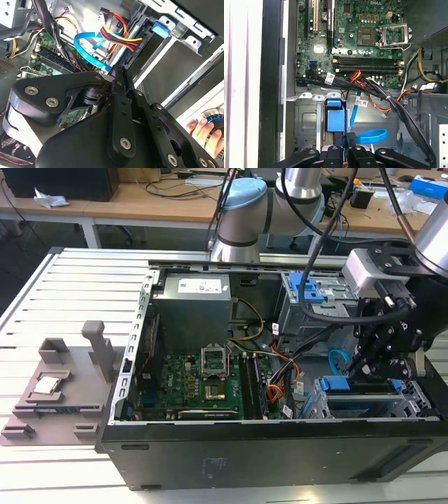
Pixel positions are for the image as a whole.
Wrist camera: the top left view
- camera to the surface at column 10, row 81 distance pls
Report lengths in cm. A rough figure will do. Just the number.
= 30
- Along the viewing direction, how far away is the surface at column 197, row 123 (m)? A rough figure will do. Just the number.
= 0.39
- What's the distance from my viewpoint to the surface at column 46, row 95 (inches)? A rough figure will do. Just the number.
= 3
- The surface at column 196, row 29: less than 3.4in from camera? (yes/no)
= No
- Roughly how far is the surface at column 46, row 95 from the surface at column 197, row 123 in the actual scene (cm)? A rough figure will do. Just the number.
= 43
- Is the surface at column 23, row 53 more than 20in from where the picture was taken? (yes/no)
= No
